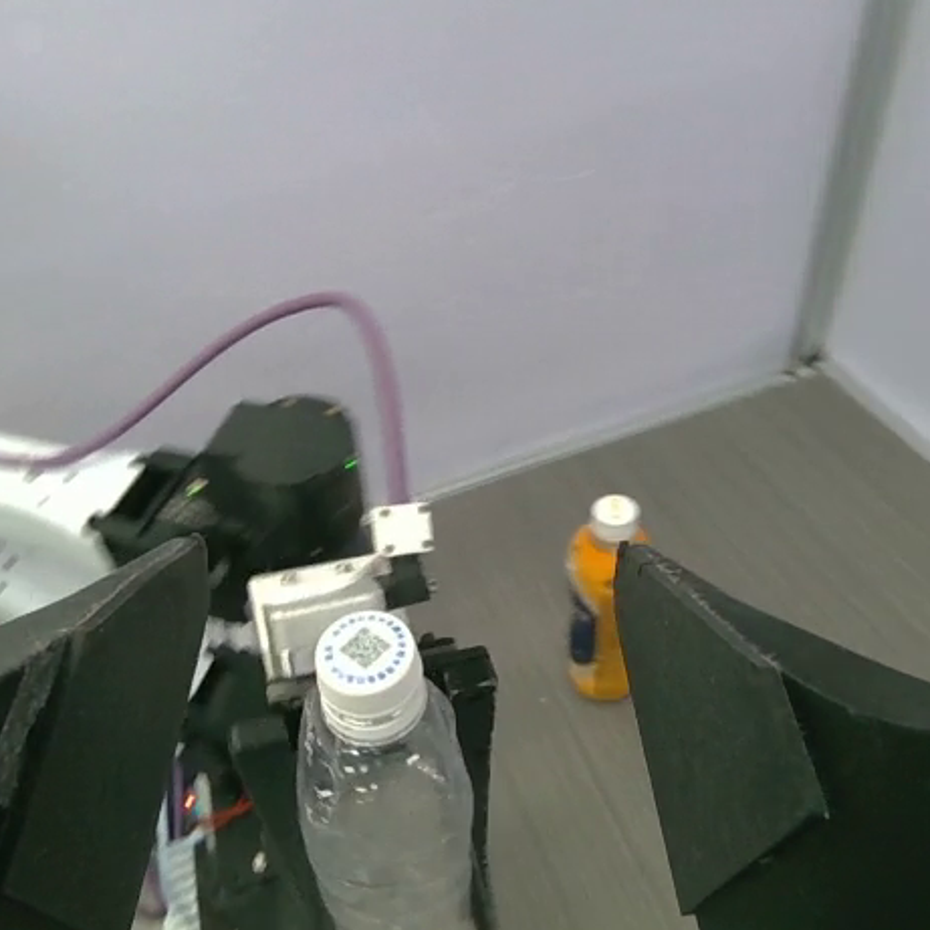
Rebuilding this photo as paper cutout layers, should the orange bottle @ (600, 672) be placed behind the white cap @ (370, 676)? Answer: Yes
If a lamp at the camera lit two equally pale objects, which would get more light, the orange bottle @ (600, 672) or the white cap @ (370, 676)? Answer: The white cap
